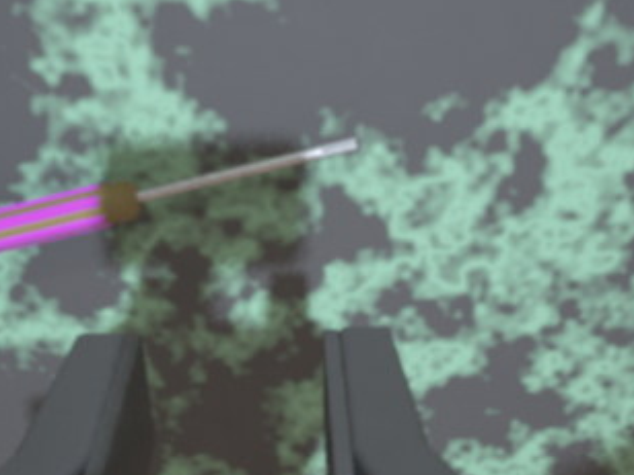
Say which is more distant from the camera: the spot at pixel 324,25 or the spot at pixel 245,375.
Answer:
The spot at pixel 245,375 sits farther back.
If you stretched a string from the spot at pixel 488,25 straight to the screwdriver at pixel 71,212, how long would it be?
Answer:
About 12.5 centimetres apart.
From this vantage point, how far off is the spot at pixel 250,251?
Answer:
About 24.4 centimetres.
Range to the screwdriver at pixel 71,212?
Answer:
The screwdriver at pixel 71,212 sits about 22.3 centimetres away.
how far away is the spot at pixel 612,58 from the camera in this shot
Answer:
Depth: 22.2 centimetres.
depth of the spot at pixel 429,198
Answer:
About 23.8 centimetres from the camera.
